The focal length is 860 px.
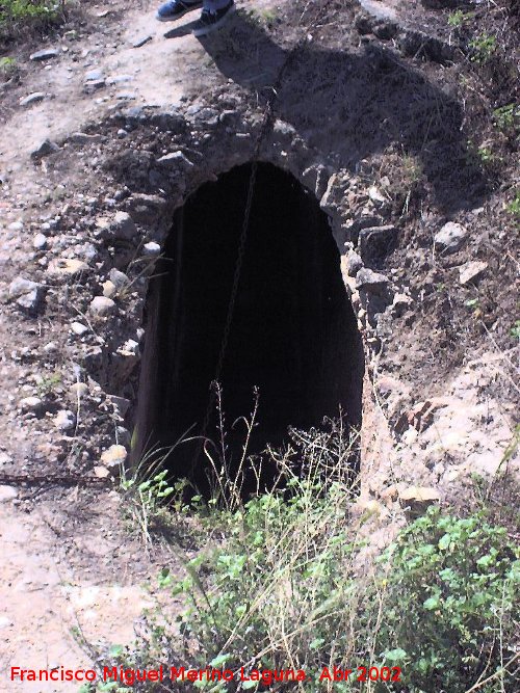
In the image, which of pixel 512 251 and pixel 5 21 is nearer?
pixel 512 251

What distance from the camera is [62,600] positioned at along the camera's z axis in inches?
135

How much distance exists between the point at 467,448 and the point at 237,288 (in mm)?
4712

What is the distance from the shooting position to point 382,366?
4.86 metres

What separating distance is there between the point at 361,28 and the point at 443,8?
0.58 metres

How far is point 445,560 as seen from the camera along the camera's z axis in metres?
3.05

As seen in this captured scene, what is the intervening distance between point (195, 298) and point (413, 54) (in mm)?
3094

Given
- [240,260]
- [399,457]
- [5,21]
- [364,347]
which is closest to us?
[399,457]

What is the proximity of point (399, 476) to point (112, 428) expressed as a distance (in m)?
1.47

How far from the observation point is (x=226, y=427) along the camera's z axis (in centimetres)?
793

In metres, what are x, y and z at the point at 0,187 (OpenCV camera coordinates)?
(-1.65, -1.01, 5.49)

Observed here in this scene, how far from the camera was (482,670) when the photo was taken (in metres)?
2.83

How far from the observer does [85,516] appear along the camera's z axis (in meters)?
3.95

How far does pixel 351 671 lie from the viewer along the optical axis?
281 cm

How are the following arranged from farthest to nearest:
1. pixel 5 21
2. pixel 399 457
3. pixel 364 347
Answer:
pixel 5 21 → pixel 364 347 → pixel 399 457

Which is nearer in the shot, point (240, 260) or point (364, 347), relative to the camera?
point (364, 347)

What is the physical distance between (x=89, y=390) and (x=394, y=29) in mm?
3238

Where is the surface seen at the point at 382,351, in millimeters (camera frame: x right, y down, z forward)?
(694, 30, 4910)

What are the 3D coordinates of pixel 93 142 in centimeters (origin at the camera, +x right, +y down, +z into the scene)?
(-109, -133, 564)

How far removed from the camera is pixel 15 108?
239 inches

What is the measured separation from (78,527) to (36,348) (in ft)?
3.86

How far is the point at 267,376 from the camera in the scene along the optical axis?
28.3 ft

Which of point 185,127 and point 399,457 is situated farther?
point 185,127
